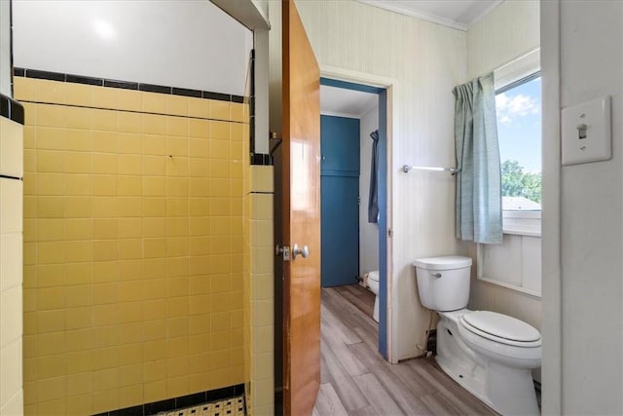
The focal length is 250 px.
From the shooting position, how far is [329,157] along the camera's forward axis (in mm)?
3395

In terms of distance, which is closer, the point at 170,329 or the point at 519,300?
the point at 170,329

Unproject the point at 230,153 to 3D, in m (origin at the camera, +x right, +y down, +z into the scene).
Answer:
(-0.46, -0.31, 1.44)

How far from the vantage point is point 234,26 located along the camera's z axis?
57.2 inches

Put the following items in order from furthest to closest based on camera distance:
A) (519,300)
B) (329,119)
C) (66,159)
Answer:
(329,119), (519,300), (66,159)

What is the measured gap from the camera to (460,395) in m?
1.46

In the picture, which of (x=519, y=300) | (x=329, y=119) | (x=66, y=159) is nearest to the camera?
(x=66, y=159)

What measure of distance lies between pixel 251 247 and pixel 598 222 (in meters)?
0.92

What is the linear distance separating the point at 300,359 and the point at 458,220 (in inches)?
59.6

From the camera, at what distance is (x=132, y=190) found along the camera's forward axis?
1297mm

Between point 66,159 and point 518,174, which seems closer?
point 66,159

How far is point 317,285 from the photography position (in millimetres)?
1412

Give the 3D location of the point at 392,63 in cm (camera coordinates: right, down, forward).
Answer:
(57, -101, 178)

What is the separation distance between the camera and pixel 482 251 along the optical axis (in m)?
1.84

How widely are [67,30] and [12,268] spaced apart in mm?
1333

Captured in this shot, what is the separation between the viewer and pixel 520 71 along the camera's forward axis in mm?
1591

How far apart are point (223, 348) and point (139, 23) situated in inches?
70.9

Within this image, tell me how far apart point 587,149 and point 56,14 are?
6.64ft

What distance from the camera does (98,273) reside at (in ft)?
4.09

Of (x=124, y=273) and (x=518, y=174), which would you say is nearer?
(x=124, y=273)

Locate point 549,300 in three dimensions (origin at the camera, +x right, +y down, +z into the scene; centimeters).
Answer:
(47, 18, 49)

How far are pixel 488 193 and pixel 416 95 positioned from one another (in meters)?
0.85

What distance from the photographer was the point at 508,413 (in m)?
1.32
